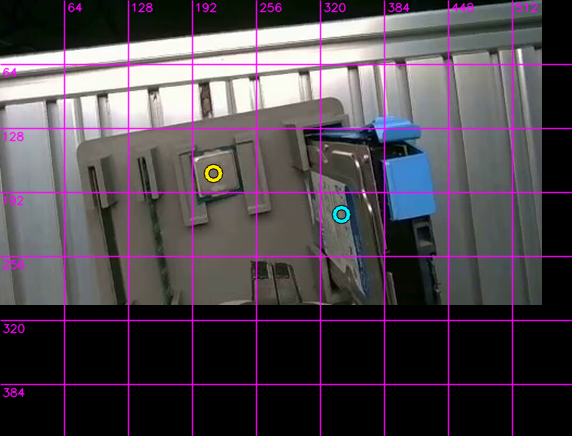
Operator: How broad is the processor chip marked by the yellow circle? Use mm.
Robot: Probably around 31 millimetres.
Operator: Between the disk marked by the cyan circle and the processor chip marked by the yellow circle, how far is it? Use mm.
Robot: approx 113 millimetres
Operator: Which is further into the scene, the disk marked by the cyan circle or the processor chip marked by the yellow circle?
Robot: Farther: the processor chip
